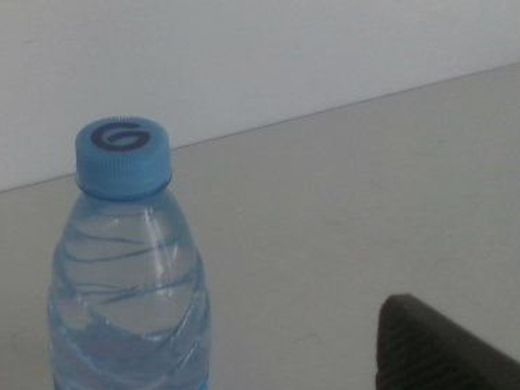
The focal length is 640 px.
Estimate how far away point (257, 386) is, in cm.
32.8
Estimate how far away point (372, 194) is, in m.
0.480
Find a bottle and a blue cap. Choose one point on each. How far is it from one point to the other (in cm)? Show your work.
Bottle: at (127, 294), depth ≈ 22.7 cm
Blue cap: at (125, 173), depth ≈ 21.2 cm
Offset in the image plane ≈ 4.3 cm
Depth offset = 22.7 − 21.2 = 1.5 cm
Straight-line distance = √(offset in the image plane² + depth offset²) = √(4.3² + 1.5²) = 4.6 cm
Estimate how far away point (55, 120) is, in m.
0.466
